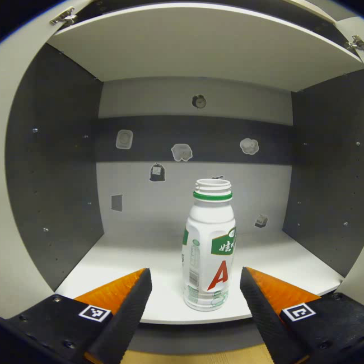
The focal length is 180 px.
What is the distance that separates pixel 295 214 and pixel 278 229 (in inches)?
3.43

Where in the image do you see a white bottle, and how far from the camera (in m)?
[209,244], 0.159 m

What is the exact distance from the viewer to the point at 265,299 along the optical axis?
79mm

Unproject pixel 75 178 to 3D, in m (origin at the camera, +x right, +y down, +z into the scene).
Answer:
(-0.208, -0.008, 0.307)

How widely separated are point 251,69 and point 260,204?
14.68 inches

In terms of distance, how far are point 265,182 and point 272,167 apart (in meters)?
0.049

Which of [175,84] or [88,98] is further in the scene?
[175,84]

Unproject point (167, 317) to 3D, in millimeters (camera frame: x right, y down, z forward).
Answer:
(-25, 208, 176)

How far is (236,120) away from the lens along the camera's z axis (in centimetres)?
38.9

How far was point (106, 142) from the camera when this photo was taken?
1.276 feet

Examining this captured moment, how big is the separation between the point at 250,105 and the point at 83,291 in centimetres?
55.6

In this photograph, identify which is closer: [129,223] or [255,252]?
[255,252]

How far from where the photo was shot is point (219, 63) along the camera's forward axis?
28.5 cm

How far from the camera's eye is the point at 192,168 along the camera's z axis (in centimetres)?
40.9

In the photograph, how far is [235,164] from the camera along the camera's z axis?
0.409 meters

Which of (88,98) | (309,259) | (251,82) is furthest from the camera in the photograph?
(251,82)

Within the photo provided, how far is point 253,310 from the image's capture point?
0.082m

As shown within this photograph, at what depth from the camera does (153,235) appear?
440mm

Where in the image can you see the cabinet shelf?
(169, 311)
